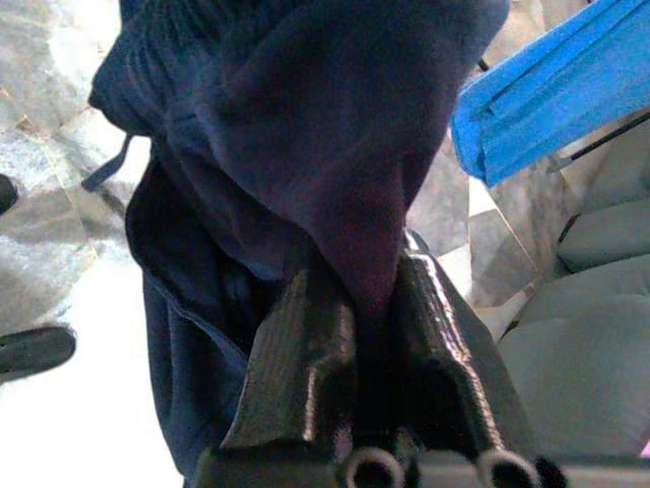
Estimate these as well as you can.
Q1. Point (475,201) and point (102,267): which one is nearer to the camera?
A1. point (102,267)

Q2. What's the range from the camera to point (108,398)? Roughly is fine.
A2. 25 inches

Q3. What is the distance between point (136,210) and point (108,398), measured point to point? Roughly is fine.
A3. 24 inches

